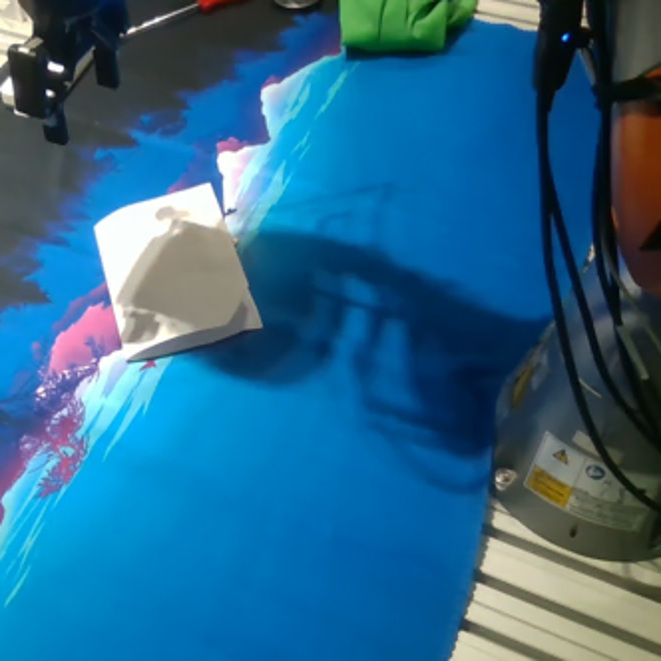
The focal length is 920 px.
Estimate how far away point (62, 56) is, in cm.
75.1
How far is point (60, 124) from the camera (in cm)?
78.2
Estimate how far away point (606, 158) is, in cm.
52.6
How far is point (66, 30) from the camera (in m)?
0.744
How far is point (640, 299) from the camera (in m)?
0.532
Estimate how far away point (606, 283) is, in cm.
67.8
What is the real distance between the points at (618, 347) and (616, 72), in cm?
23.3
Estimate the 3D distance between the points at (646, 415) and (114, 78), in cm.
52.6
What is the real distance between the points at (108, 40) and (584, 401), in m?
0.487
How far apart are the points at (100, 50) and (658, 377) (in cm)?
53.2
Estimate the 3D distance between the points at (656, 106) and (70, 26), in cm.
45.3
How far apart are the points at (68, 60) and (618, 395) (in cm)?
49.5
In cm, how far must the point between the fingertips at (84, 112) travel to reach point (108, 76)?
4.4
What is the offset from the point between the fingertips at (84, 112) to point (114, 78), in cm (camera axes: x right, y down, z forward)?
2.6, -3.4, 1.4
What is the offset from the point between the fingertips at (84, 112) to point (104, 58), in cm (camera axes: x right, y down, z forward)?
1.8, -4.9, 0.2
